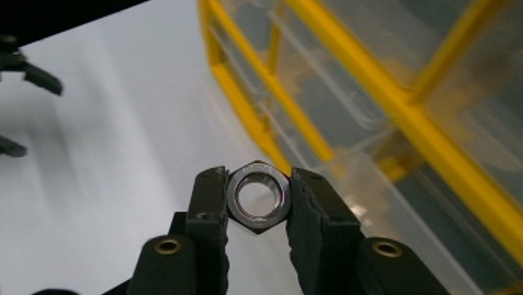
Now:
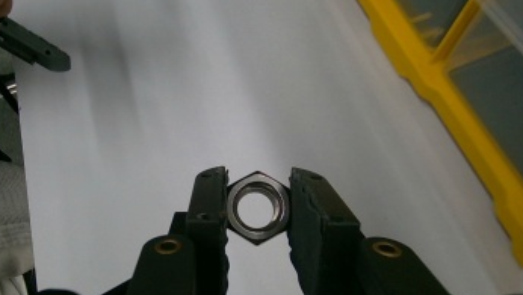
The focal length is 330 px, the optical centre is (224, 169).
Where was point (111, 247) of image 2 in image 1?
[63, 276]
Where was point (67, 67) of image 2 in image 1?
[24, 153]
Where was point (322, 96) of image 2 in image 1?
[204, 156]
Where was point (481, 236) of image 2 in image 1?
hidden
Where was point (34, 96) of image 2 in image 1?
out of view
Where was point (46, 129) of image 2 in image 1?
[4, 196]
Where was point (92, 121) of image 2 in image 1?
[42, 187]
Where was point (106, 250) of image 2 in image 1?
[60, 279]
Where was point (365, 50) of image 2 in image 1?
[229, 124]
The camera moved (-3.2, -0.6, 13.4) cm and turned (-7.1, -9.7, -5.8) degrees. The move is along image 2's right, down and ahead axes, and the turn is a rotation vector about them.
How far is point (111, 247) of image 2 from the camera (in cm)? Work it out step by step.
In image 1: (63, 276)
Lens distortion: small
Corrected for the turn = (63, 276) rotated by (7.1, 9.7, 5.8) degrees = (124, 215)
Disparity in y = 215 − 247 = -32 px
Pixels from centre = 215 − 169 = 46 px
Depth = (focal length × move down − pixels from centre × move ahead) ÷ disparity = (330 × (-0.6) − 46 × 13.4) ÷ (-32) = (-198 − 616.4) ÷ (-32) = -814.4 ÷ (-32) = 25.4 cm
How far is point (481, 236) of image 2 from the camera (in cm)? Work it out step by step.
In image 1: hidden, so can't triangulate
Depth by eye ≈ 21.0 cm
